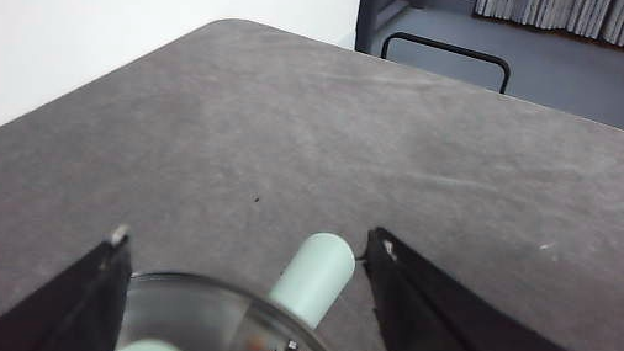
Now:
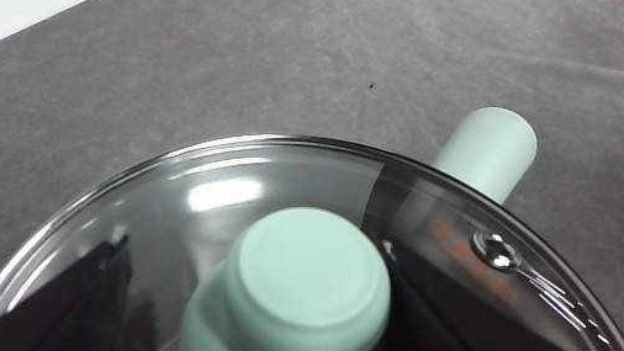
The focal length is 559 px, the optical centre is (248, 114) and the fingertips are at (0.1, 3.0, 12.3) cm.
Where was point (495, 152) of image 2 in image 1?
[320, 272]
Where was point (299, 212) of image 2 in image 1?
[143, 345]
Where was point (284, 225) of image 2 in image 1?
out of view
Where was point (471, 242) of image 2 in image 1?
[275, 350]
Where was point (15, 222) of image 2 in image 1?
out of view
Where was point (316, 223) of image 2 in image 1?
out of view
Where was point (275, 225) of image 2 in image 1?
out of view
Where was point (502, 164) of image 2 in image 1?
[326, 281]
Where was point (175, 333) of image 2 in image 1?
out of view
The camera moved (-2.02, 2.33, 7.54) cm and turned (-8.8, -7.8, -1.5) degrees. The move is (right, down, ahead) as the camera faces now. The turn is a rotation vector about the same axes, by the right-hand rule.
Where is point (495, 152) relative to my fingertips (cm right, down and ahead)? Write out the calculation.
Match in image 1: (320, 272)
Lens distortion: small
Corrected for the turn = (320, 272) rotated by (8.8, 7.8, 1.5) degrees = (393, 188)
Disparity in x = 393 - 495 = -102 px
Pixels from centre = 393 - 248 = 145 px
Depth = (focal length * move right - pixels from centre * move ahead) / disparity = (559 * (-2.02) - 145 * 7.54) / (-102) = (-1129.18 - 1093.3) / (-102) = -2222.48 / (-102) = 21.8 cm
Right of the camera = (x - centre x) * depth / focal length = (495 - 248) * 21.8 / 559 = 9.6 cm
Down from the camera = (y - centre y) * depth / focal length = (152 - 114) * 21.8 / 559 = 1.5 cm
From the fingertips = (right, down, depth) - fingertips = (9.6, 1.5, 21.8) - (0.1, 3.0, 12.3) = (9.5, -1.5, 9.5) cm
Between the fingers? no
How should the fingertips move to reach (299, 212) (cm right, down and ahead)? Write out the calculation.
Match in image 1: (143, 345)
Lens distortion: small
Corrected for the turn = (143, 345) rotated by (8.8, 7.8, 1.5) degrees = (219, 245)
Disparity in x = 219 - 299 = -80 px
Pixels from centre = 219 - 248 = -29 px
Depth = (focal length * move right - pixels from centre * move ahead) / disparity = (559 * (-2.02) - (-29) * 7.54) / (-80) = (-1129.18 - (-218.66)) / (-80) = -910.52 / (-80) = 11.4 cm
Right of the camera = (x - centre x) * depth / focal length = (299 - 248) * 11.4 / 559 = 1.0 cm
Down from the camera = (y - centre y) * depth / focal length = (212 - 114) * 11.4 / 559 = 2.0 cm
From the fingertips = (right, down, depth) - fingertips = (1.0, 2.0, 11.4) - (0.1, 3.0, 12.3) = (0.9, -1.0, -0.9) cm
Between the fingers? maybe
